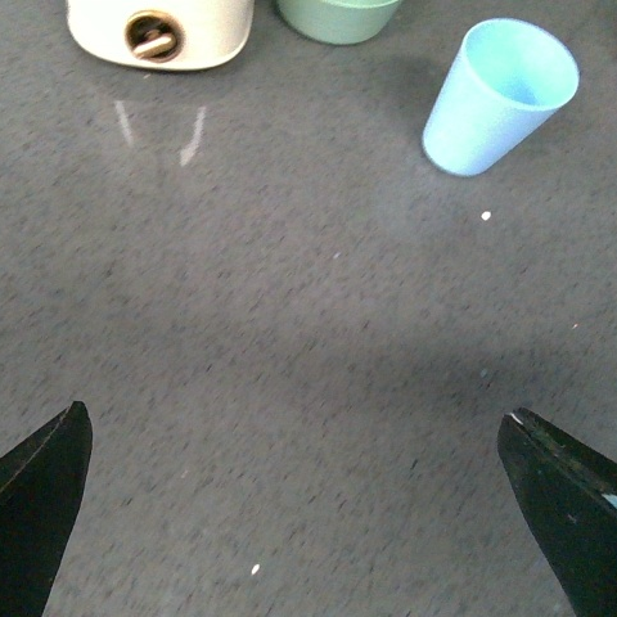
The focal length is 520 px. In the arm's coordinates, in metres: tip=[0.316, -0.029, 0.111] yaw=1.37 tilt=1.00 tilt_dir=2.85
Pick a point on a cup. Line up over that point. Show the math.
Cup: at (512, 73)
Spot straight below the gripper: (201, 517)
Error right in the image: about 0.189 m
Error up in the image: about 0.280 m
Image right, in the arm's axes = (cos(yaw), sin(yaw)) = (cos(1.37), sin(1.37)) = (0.199, 0.980)
Image up, in the arm's axes = (-sin(yaw), cos(yaw)) = (-0.980, 0.199)
Move = error right * image right + error up * image up = 0.189 * (0.199, 0.980) + 0.280 * (-0.980, 0.199) = (-0.237, 0.241) m
Goal = tip + move = (0.316, -0.029) + (-0.237, 0.241) = (0.079, 0.212) m
Length of the move = sqrt((-0.237)^2 + 0.241^2) = 0.338 m
Lined up already (within 0.02 m)? 0.338 >= 0.02, so no
